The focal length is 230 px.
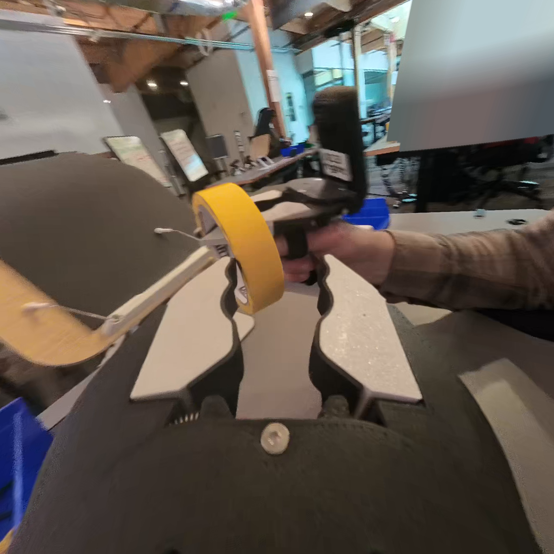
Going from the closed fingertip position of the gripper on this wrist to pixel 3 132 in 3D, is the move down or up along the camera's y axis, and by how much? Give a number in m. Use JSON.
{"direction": "up", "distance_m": 1.813}

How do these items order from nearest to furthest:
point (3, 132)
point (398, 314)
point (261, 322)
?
point (398, 314), point (261, 322), point (3, 132)

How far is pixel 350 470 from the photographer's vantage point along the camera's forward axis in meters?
0.045

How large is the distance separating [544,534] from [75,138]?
16.802ft

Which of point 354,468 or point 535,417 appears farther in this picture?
point 535,417

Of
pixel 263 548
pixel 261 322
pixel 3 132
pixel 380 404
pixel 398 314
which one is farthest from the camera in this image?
pixel 3 132

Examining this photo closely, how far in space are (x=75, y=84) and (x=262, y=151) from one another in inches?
124.58

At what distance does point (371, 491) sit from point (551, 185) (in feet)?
11.223

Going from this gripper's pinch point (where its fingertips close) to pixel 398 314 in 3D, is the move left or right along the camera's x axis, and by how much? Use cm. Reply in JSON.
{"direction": "right", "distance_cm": 4.4}

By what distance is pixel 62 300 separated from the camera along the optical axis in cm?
29.2

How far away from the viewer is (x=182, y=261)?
0.398 meters

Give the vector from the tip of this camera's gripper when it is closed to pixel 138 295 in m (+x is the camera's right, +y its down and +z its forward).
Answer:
(-0.191, 0.035, 0.178)

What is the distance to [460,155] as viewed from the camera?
2.152 meters

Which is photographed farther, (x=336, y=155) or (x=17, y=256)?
(x=17, y=256)

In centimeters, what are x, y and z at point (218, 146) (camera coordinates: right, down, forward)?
(-87.6, -194.3, 346.7)

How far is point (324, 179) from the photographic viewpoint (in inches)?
10.83

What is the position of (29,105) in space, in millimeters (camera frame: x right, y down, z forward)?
(-3266, -2258, 3065)

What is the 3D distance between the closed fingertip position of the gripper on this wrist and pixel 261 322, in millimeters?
361

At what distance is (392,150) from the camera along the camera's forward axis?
61.20 inches

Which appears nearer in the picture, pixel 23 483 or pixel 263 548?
pixel 263 548

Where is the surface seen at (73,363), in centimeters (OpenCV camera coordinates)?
(-23.6, 10.0, 26.9)

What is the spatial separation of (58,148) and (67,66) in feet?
3.771

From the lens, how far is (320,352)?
2.83 inches

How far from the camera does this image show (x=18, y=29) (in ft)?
9.367

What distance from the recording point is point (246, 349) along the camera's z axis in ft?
1.425

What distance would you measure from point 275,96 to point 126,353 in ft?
16.612

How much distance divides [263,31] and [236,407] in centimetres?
516.9
